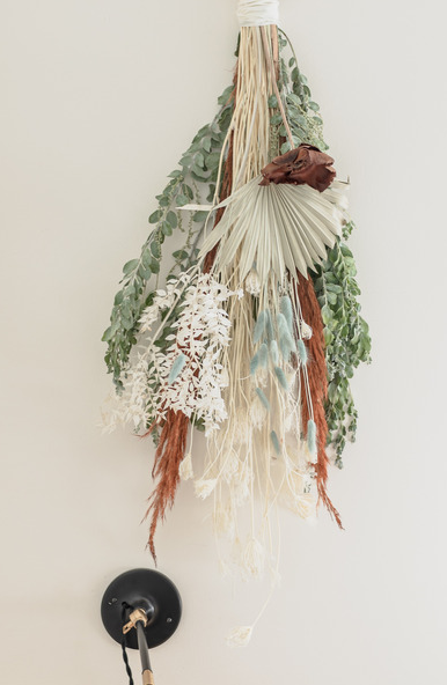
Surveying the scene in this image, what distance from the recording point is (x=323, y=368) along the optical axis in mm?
1413

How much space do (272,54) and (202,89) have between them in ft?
0.40

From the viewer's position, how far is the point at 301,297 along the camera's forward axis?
143 cm

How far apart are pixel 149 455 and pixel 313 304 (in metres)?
0.33

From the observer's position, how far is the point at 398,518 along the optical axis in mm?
1536

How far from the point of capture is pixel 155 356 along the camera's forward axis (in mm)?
1398

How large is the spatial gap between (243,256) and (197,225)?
131 mm

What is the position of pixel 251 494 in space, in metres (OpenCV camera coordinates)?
(0.04, 0.21, 1.45)

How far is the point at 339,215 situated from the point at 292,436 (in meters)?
0.30

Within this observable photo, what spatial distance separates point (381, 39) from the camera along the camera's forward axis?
154cm

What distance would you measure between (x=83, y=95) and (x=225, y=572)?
71cm

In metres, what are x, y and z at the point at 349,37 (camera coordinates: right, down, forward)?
(0.18, -0.44, 1.54)

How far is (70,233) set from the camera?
5.05 ft

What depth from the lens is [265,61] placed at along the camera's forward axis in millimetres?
1486

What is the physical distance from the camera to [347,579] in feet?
5.04

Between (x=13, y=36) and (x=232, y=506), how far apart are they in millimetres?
737

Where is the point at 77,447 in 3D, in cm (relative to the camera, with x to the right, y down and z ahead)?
(-21, 15, 154)

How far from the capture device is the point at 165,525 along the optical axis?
153 cm
